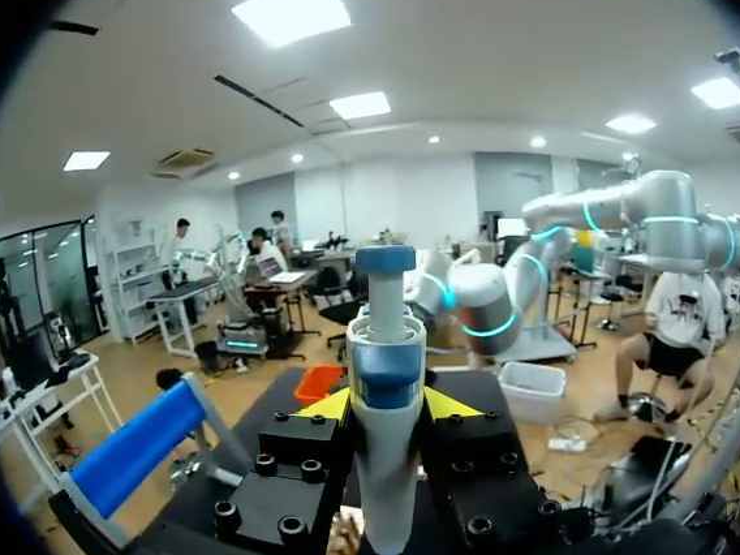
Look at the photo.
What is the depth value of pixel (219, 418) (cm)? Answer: 36 cm.
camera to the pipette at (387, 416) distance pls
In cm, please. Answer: 8 cm.
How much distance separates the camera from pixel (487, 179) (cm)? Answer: 485 cm.
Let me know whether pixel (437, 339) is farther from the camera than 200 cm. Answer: Yes.
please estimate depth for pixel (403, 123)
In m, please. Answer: 3.39 m.
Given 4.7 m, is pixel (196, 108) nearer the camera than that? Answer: Yes.
